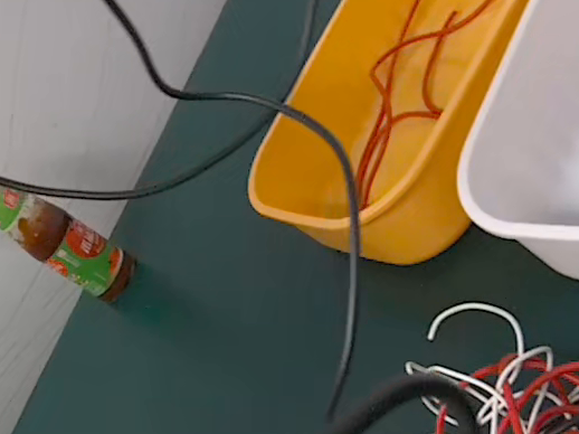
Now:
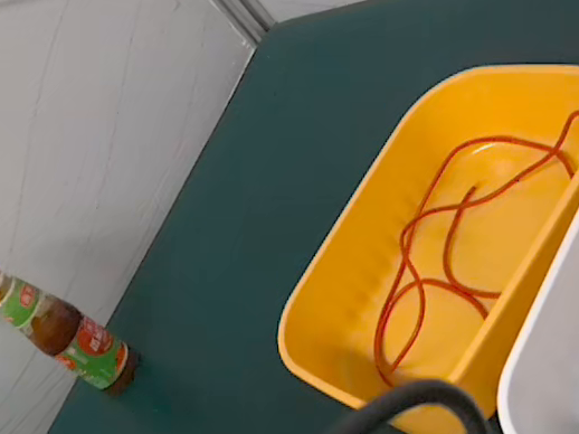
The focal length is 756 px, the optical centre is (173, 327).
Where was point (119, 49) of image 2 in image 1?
out of view
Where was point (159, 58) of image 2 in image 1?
out of view
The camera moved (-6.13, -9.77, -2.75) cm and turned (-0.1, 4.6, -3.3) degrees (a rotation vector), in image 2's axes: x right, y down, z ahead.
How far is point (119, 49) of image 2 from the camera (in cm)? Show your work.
In image 1: out of view, so can't triangulate
Depth ≈ 88.3 cm
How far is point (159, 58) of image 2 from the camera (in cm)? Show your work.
In image 1: out of view, so can't triangulate
Depth ≈ 91.4 cm
